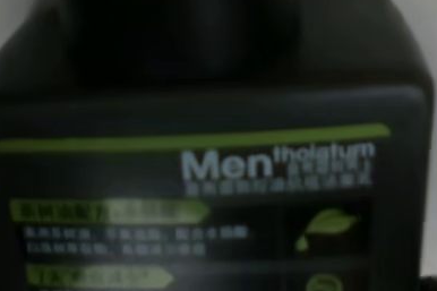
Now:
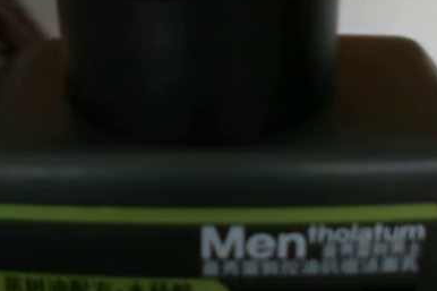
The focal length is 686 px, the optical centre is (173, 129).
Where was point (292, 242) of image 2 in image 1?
moved
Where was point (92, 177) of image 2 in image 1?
moved
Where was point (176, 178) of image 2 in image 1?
moved
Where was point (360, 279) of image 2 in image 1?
moved
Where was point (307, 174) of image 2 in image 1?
moved
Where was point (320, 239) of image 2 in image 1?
moved
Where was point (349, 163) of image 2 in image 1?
moved
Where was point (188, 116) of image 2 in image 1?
moved
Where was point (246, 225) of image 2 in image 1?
moved
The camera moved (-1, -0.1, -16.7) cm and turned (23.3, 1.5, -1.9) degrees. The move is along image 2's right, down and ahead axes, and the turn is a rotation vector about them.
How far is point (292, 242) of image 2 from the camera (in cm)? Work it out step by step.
Match in image 1: it moved, so can't triangulate
Estimated depth: about 7.5 cm
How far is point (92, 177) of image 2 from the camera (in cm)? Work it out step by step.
Match in image 1: it moved, so can't triangulate
Estimated depth: about 7.3 cm
